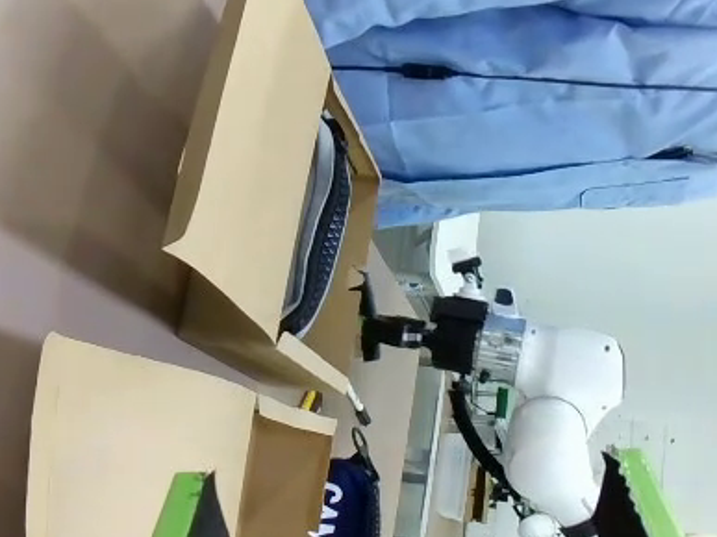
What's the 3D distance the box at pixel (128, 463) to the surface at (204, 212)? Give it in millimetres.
137 mm

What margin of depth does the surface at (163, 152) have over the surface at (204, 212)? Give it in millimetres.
138 mm

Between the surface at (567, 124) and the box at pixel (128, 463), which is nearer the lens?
The box at pixel (128, 463)

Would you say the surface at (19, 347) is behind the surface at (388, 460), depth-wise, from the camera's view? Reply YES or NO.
NO

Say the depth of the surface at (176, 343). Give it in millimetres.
505 mm

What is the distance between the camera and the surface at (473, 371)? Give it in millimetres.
773 mm

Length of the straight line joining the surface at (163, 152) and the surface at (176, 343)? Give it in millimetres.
146 mm

